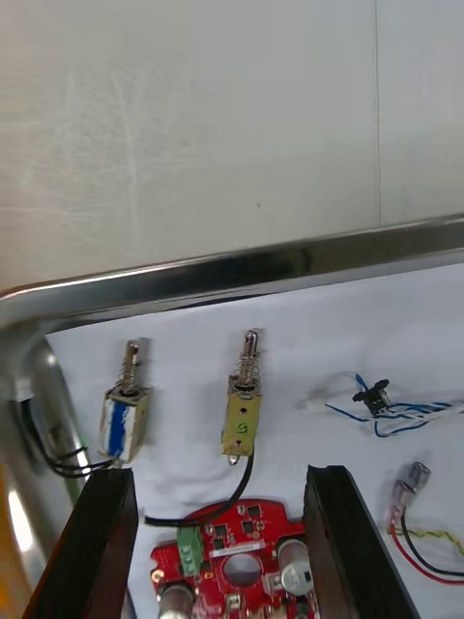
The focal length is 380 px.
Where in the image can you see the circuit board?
(243, 565)

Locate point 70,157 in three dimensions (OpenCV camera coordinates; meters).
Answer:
(-0.058, -0.054, 0.143)

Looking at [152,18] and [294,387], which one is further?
[294,387]

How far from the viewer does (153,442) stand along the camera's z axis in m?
0.174

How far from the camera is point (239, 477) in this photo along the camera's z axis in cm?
18.0

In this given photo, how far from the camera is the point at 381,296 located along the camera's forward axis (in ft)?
0.522

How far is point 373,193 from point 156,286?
0.093 m

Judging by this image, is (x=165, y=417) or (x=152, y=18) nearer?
(x=152, y=18)

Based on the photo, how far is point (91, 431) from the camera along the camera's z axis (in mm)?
172

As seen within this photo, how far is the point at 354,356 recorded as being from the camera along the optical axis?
0.543ft

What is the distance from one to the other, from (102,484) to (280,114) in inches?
5.36

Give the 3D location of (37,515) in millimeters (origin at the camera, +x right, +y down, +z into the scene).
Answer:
(-78, 90, 157)

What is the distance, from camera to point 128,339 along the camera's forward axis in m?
0.161

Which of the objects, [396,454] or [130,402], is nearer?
[130,402]

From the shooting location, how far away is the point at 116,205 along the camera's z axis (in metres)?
0.148

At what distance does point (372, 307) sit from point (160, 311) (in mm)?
89

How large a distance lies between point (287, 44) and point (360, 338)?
0.118 metres

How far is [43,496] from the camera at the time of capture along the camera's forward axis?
0.160 metres
